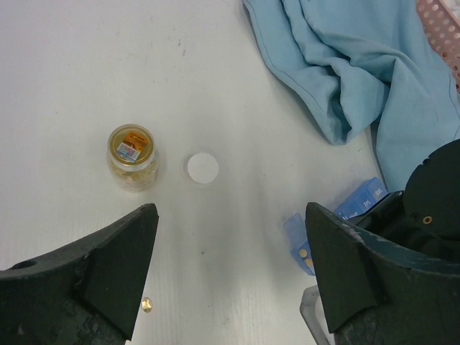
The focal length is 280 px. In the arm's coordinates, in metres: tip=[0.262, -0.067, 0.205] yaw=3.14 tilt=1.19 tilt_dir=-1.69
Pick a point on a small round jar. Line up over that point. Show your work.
Small round jar: at (131, 149)
Where the gripper would land: (187, 235)
Offset right in the image ≈ -0.062 m
Offset up in the image ≈ 0.065 m
Image right, in the arm's axes = (cos(yaw), sin(yaw)) = (cos(3.14), sin(3.14)) = (-1.000, 0.002)
Image up, in the arm's axes = (-sin(yaw), cos(yaw)) = (-0.002, -1.000)
Move = offset right · image right + offset up · image up = -0.062 · (-1.000, 0.002) + 0.065 · (-0.002, -1.000) = (0.062, -0.065) m
Target = tip + move = (0.262, -0.067) + (0.062, -0.065) = (0.324, -0.132) m
Length of the move = √(0.062² + (-0.065)²) = 0.090 m
Lined up to begin with (within 0.02 m)? 0.090 ≥ 0.02, so no
